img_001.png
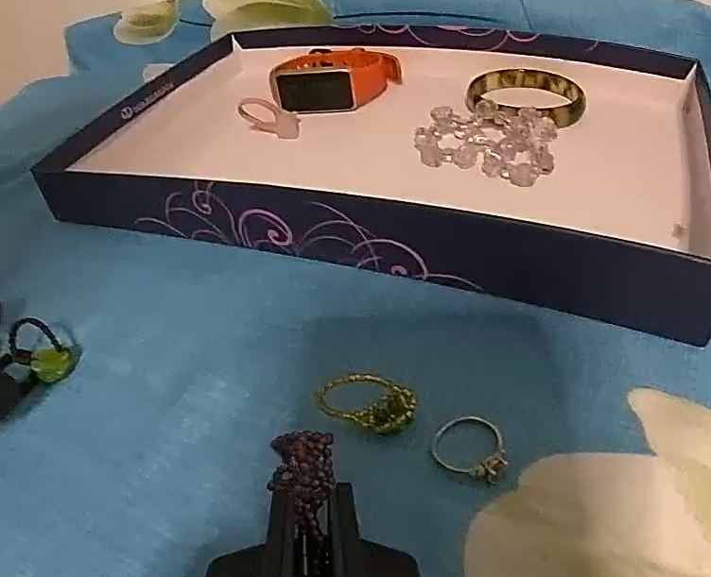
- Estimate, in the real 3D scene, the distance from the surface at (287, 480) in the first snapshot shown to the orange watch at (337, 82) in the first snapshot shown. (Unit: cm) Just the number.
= 22.7
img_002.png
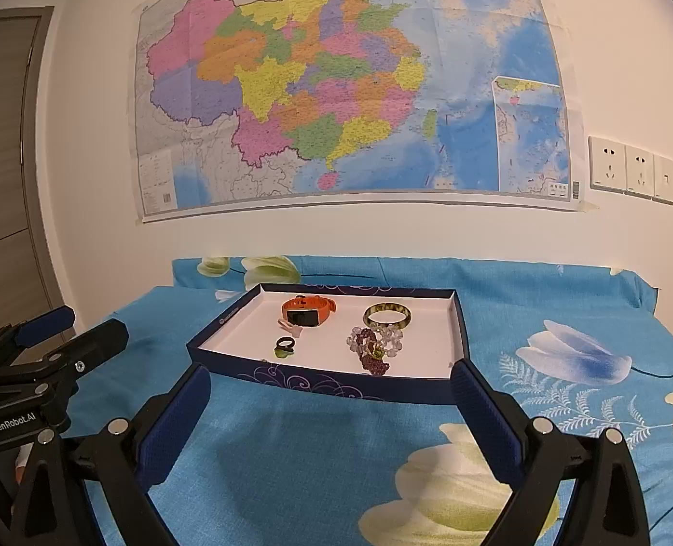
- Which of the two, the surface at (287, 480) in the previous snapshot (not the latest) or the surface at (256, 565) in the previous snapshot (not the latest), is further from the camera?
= surface at (287, 480) in the previous snapshot (not the latest)
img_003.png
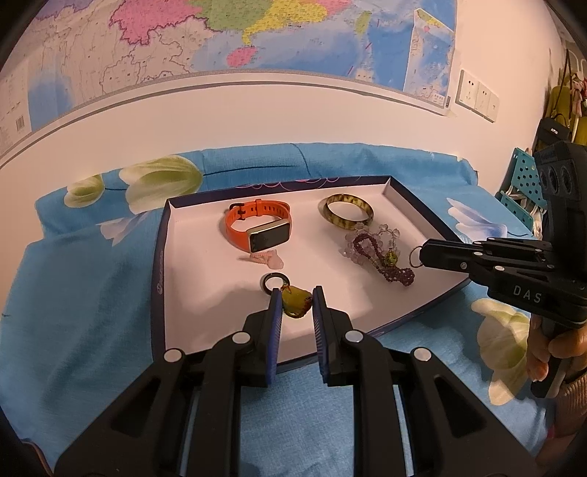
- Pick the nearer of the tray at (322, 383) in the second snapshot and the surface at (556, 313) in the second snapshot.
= tray at (322, 383) in the second snapshot
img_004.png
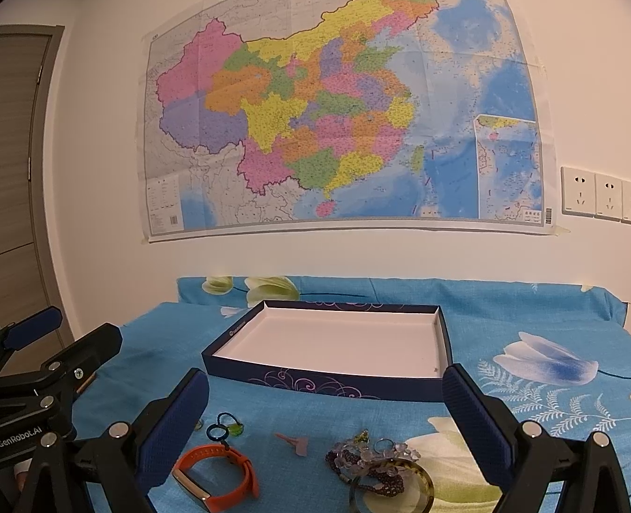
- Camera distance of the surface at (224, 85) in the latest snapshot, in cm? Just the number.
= 53.1
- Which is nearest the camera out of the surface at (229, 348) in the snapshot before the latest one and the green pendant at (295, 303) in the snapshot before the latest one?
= surface at (229, 348) in the snapshot before the latest one
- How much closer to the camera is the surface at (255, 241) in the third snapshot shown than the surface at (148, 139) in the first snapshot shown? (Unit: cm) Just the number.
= 11.1
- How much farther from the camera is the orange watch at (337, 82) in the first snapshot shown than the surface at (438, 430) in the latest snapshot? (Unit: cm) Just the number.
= 8.2
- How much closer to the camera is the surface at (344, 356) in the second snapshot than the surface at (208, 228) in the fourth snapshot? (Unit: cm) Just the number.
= 30.5
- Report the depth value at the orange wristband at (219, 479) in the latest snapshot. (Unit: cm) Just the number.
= 17.4
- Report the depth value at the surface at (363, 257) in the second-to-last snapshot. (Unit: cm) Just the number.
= 20.8
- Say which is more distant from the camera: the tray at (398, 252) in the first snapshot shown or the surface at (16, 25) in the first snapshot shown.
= surface at (16, 25) in the first snapshot shown
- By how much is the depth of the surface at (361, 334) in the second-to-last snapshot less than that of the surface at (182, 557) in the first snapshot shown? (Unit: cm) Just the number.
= 5.0
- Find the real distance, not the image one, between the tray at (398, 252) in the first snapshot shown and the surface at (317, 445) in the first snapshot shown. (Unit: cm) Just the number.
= 7.8
